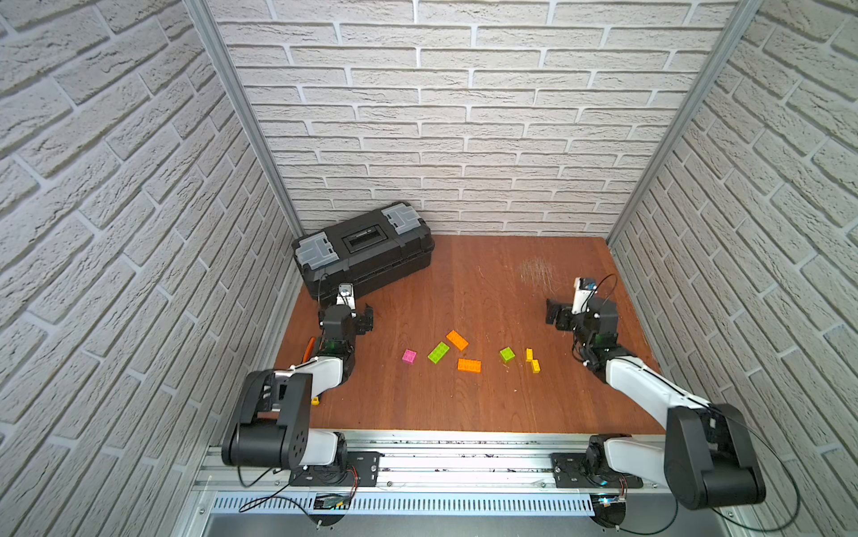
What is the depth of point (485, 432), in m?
0.812
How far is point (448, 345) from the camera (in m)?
0.953
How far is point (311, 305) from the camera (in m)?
1.046
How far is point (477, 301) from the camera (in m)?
1.062
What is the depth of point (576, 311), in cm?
79.7
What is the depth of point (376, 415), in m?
0.837
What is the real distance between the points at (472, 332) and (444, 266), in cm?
27.8
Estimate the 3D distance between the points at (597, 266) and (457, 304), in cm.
53.3
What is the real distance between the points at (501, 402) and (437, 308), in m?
0.342
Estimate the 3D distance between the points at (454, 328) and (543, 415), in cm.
33.7
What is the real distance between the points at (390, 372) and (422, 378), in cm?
9.2
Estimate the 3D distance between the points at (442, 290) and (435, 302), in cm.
5.6
